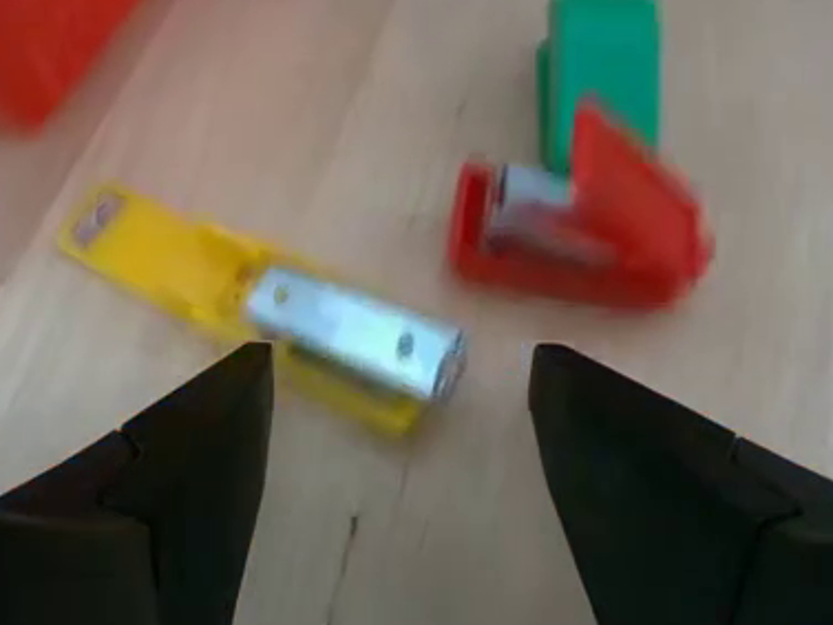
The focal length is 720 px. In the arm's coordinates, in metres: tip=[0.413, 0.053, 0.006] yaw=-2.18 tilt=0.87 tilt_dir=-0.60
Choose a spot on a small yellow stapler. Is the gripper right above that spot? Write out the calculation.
Small yellow stapler: pixel (261, 308)
Where the gripper would land: (399, 377)
Error right in the picture ≈ -0.022 m
Error up in the picture ≈ 0.014 m
Picture right, in the arm's axes = (cos(yaw), sin(yaw)) = (cos(-2.18), sin(-2.18)) = (-0.572, -0.820)
Picture up, in the arm's axes = (-sin(yaw), cos(yaw)) = (0.820, -0.572)
Move = error right × picture right + error up × picture up = -0.022 × (-0.572, -0.820) + 0.014 × (0.820, -0.572) = (0.024, 0.010) m
Goal = tip + move = (0.413, 0.053) + (0.024, 0.010) = (0.437, 0.063) m
Distance to move = √(0.024² + 0.010²) = 0.026 m
Lined up (within 0.02 m)? 0.026 ≥ 0.02, so no
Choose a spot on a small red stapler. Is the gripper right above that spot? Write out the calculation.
Small red stapler: pixel (582, 232)
Where the gripper would land: (399, 377)
Error right in the picture ≈ 0.028 m
Error up in the picture ≈ 0.017 m
Picture right, in the arm's axes = (cos(yaw), sin(yaw)) = (cos(-2.18), sin(-2.18)) = (-0.572, -0.820)
Picture up, in the arm's axes = (-sin(yaw), cos(yaw)) = (0.820, -0.572)
Move = error right × picture right + error up × picture up = 0.028 × (-0.572, -0.820) + 0.017 × (0.820, -0.572) = (-0.002, -0.033) m
Goal = tip + move = (0.413, 0.053) + (-0.002, -0.033) = (0.411, 0.020) m
Distance to move = √((-0.002)² + (-0.033)²) = 0.033 m
Lined up (within 0.02 m)? 0.033 ≥ 0.02, so no
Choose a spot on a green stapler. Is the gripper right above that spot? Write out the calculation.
Green stapler: pixel (599, 56)
Where the gripper would land: (399, 377)
Error right in the picture ≈ 0.037 m
Error up in the picture ≈ 0.053 m
Picture right, in the arm's axes = (cos(yaw), sin(yaw)) = (cos(-2.18), sin(-2.18)) = (-0.572, -0.820)
Picture up, in the arm's axes = (-sin(yaw), cos(yaw)) = (0.820, -0.572)
Move = error right × picture right + error up × picture up = 0.037 × (-0.572, -0.820) + 0.053 × (0.820, -0.572) = (0.022, -0.061) m
Goal = tip + move = (0.413, 0.053) + (0.022, -0.061) = (0.435, -0.008) m
Distance to move = √(0.022² + (-0.061)²) = 0.065 m
Lined up (within 0.02 m)? 0.065 ≥ 0.02, so no
